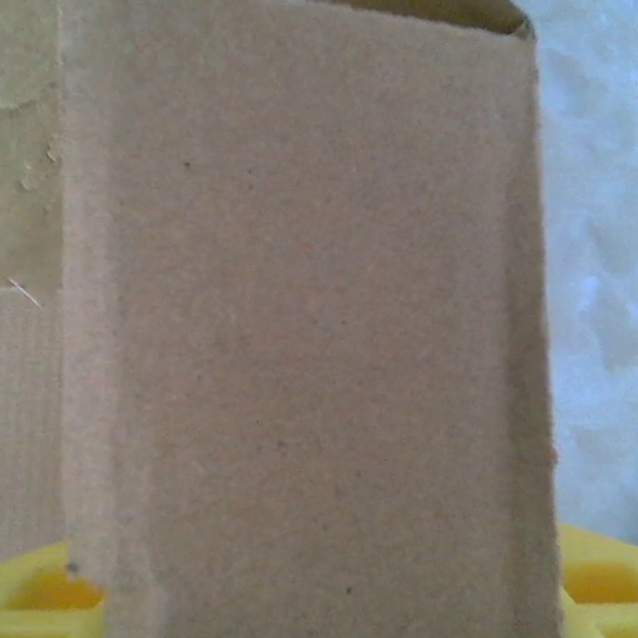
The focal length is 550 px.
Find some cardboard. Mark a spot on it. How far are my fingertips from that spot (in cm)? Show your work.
Where the fingertips would meet: at (337, 529), depth ≈ 9.3 cm
Cardboard: at (307, 442), depth ≈ 5.1 cm
Forward = object depth − fingertip depth = 5.1 − 9.3 = -4.2 cm
Right of the fingertips ≈ -0.3 cm
Down from the fingertips ≈ -2.4 cm
Total distance = √(forward² + right² + down²) = √((-4.2)² + (-0.3)² + (-2.4)²) = 4.8 cm
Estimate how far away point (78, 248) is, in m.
0.050
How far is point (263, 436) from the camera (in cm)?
5.0
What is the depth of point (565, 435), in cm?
22.5
